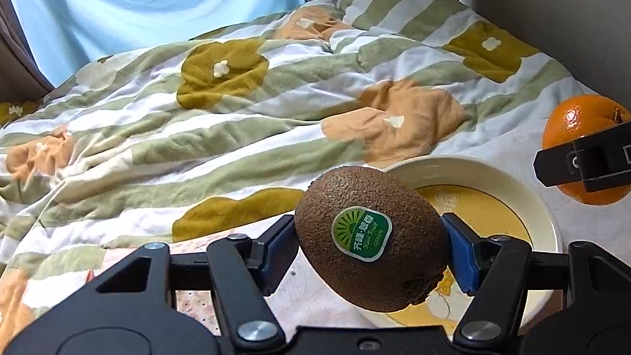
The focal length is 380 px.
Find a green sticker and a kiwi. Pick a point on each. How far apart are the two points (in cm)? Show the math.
Green sticker: at (359, 232), depth ≈ 12.2 cm
Kiwi: at (393, 275), depth ≈ 11.9 cm
Offset across the image ≈ 1.8 cm
Depth offset = 12.2 - 11.9 = 0.3 cm
Total distance = √(offset across the image² + depth offset²) = √(1.8² + 0.3²) = 1.8 cm
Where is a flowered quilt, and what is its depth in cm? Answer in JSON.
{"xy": [210, 133], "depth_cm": 76.1}
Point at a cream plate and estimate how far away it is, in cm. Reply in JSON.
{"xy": [489, 200], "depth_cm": 36.2}
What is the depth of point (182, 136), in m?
0.753
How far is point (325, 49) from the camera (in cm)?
93.3
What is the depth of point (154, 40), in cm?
127.5
